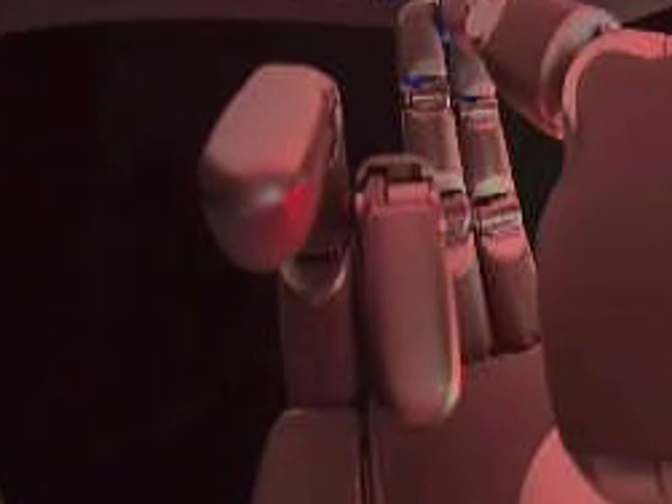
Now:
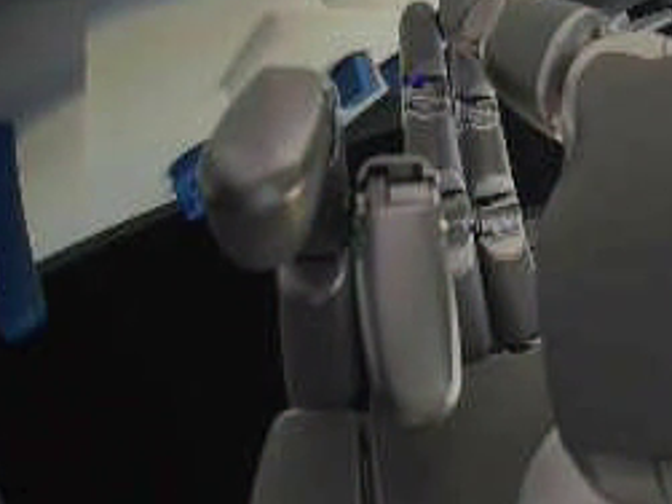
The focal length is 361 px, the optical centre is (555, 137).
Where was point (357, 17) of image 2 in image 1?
out of view
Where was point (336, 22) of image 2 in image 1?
out of view
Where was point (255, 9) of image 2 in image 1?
out of view
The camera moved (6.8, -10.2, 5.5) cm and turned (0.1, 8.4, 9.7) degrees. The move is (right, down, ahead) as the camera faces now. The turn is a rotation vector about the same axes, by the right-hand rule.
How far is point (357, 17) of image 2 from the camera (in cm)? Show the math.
Match in image 1: out of view, so can't triangulate
Depth ≈ 14.0 cm
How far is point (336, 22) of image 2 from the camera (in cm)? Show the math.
Match in image 1: out of view, so can't triangulate
Depth ≈ 13.3 cm
